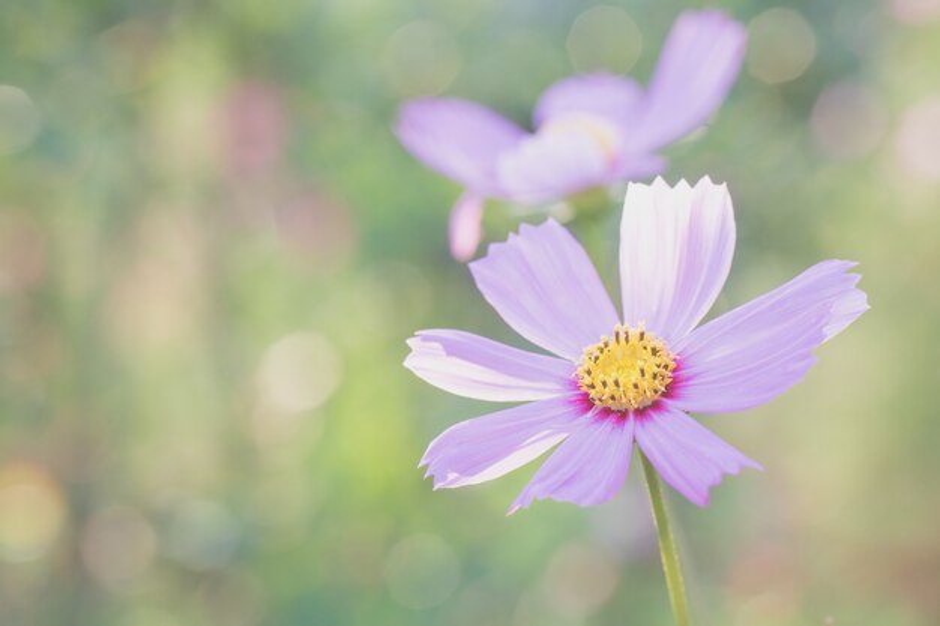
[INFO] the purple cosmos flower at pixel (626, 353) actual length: 6.7 centimetres
